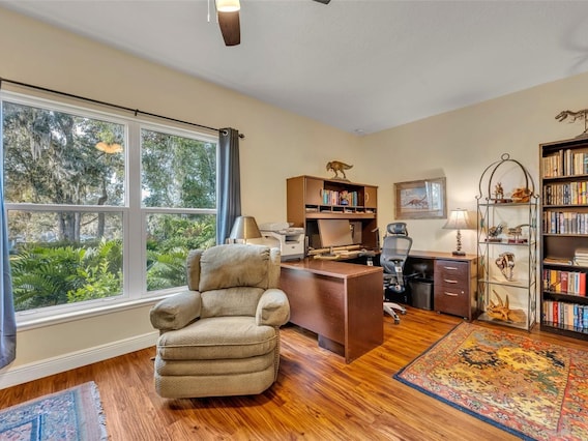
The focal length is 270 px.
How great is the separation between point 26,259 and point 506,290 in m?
4.77

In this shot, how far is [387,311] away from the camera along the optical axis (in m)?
3.21

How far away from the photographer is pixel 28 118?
6.98 feet

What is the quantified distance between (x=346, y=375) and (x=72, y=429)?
5.57 feet

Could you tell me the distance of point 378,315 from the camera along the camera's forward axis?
251 centimetres

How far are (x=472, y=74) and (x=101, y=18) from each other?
3329 millimetres

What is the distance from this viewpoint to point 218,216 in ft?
9.80

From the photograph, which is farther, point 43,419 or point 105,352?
point 105,352

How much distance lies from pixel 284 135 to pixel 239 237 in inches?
64.7

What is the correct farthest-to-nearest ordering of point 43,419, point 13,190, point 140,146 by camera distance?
point 140,146, point 13,190, point 43,419

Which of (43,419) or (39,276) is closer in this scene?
(43,419)

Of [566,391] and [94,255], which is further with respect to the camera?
[94,255]

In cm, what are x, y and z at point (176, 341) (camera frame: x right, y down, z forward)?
(-72, 74, 168)

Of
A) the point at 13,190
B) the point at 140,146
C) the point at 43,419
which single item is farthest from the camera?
the point at 140,146

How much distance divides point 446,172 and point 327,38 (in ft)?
8.25

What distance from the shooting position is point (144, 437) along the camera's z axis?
4.85 feet

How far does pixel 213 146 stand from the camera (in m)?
3.11

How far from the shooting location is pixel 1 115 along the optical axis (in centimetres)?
193

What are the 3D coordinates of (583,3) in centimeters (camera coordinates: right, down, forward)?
(200, -150, 186)

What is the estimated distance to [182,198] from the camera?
288 centimetres

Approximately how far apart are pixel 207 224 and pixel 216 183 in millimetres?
462

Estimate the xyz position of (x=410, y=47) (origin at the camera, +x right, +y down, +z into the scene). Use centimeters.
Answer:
(100, -149, 233)

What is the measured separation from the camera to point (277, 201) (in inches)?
140
